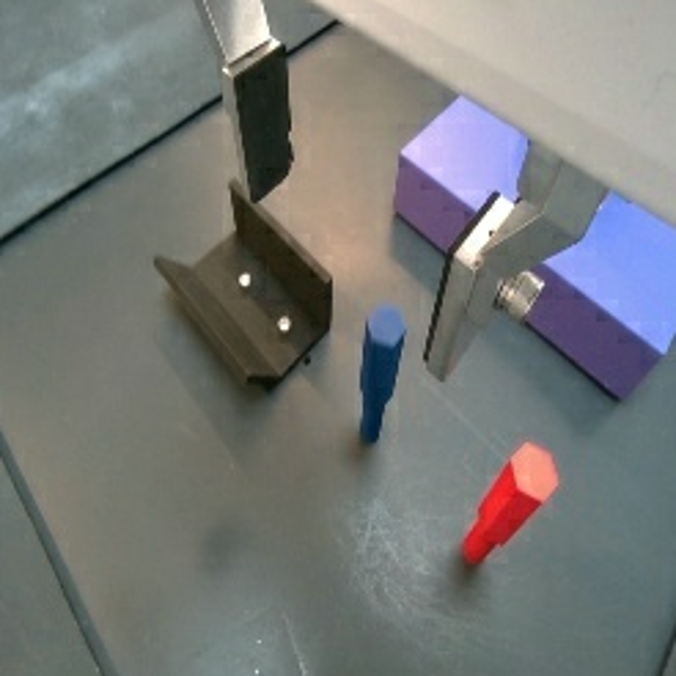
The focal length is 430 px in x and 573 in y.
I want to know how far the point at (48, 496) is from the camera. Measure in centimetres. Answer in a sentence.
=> The estimated depth of the point at (48, 496) from the camera is 29.3 centimetres.
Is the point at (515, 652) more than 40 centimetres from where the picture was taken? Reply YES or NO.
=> NO
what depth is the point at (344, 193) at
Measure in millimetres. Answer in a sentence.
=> Looking through the camera, the point at (344, 193) is about 436 millimetres away.
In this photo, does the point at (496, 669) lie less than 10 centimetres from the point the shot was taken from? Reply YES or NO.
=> NO
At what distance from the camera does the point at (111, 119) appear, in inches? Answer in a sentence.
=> Seen from the camera, the point at (111, 119) lies at a depth of 17.3 inches.
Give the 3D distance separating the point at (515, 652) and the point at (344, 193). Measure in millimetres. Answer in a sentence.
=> The distance of the point at (515, 652) from the point at (344, 193) is about 324 millimetres.
